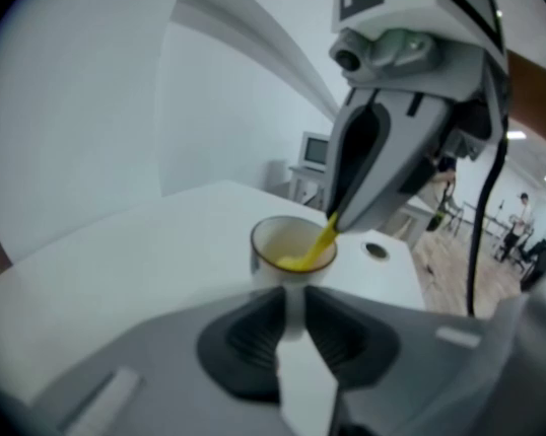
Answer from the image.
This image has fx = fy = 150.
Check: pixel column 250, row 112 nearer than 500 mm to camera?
no

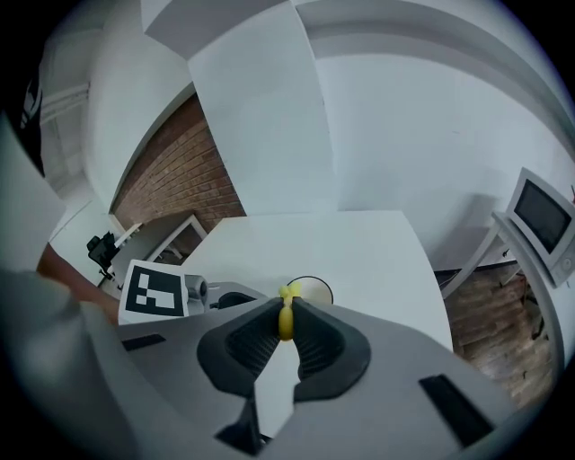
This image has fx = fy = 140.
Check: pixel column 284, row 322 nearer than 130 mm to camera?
yes

